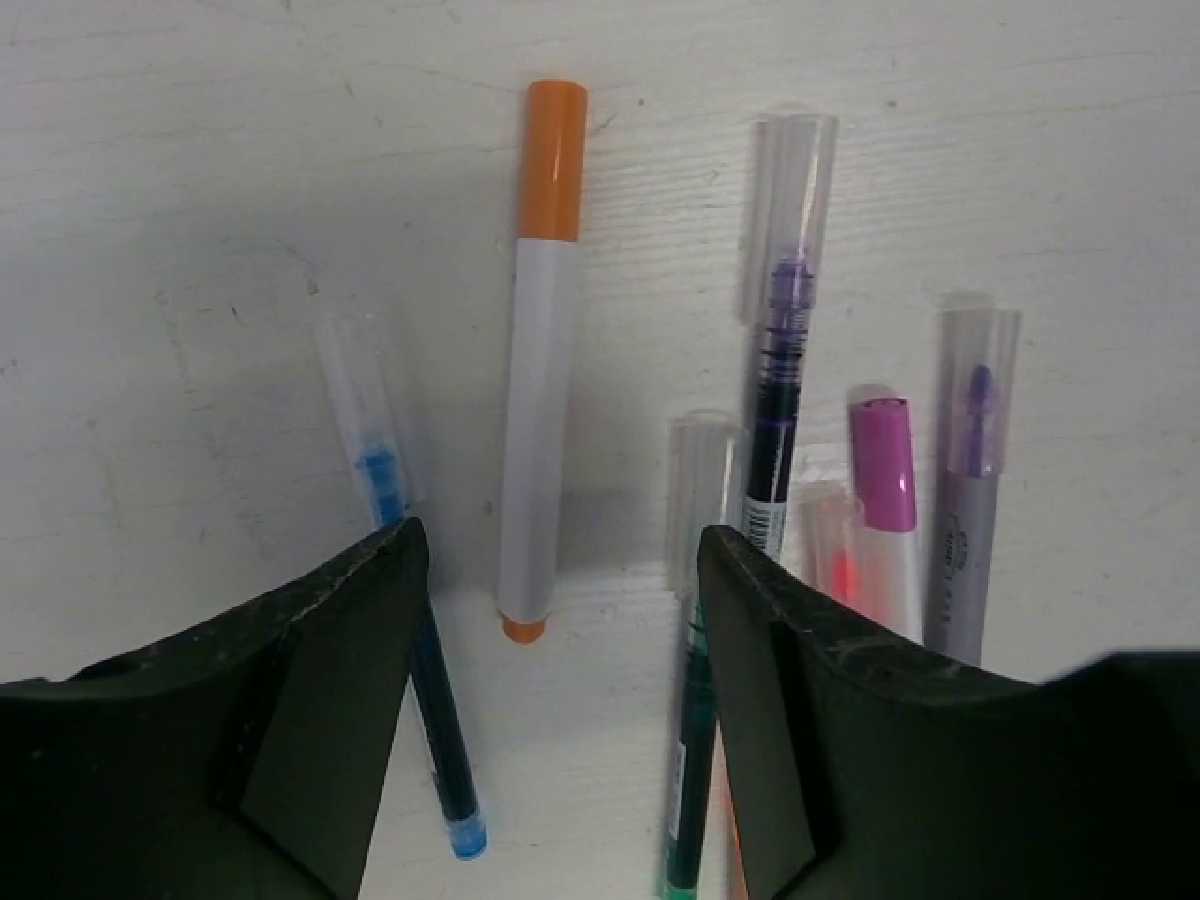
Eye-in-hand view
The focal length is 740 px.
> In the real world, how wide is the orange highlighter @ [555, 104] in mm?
~13 millimetres.
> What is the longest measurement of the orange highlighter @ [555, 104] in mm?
~125 millimetres.
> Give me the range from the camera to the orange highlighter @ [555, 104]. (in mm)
~146 millimetres.
